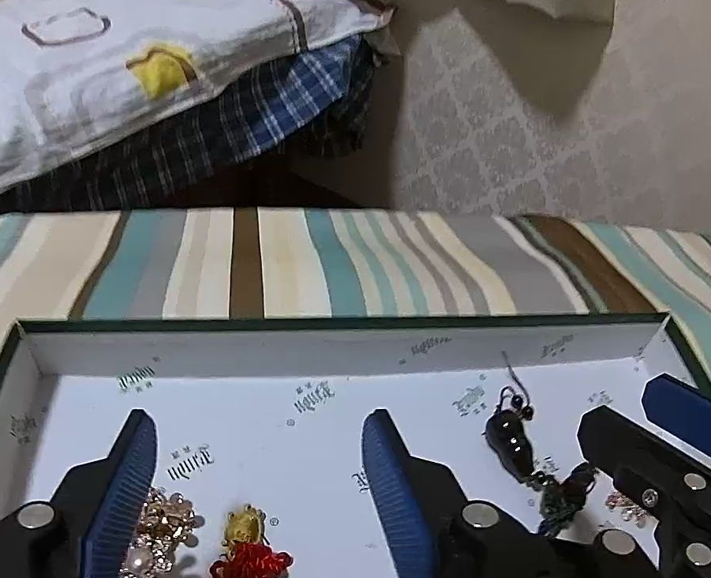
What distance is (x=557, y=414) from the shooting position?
8.63 inches

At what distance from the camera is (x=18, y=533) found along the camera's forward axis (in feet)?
0.189

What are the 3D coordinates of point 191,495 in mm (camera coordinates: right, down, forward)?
(-59, 78, 163)

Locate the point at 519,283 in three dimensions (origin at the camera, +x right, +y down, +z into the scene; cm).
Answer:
(10.0, -0.3, 28.5)

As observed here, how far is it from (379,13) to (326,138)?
0.282 meters

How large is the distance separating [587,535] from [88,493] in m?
0.194

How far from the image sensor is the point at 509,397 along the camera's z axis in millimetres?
222

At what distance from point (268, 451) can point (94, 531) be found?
0.120 meters

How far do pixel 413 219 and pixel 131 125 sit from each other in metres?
0.337

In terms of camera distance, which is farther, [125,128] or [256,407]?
[125,128]

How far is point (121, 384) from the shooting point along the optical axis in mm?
191

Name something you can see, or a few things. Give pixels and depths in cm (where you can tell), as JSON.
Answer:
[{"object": "shallow white-lined box", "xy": [340, 345], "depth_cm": 20.3}, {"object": "red knot", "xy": [249, 550], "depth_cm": 14.1}, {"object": "cord", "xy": [518, 448]}]

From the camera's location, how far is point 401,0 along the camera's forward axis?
760 millimetres

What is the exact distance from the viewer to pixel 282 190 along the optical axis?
115.8 cm

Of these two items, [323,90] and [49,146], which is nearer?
[49,146]

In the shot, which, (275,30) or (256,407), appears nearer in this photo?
(256,407)

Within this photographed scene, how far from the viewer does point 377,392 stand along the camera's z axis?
212 mm

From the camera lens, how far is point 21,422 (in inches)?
6.28
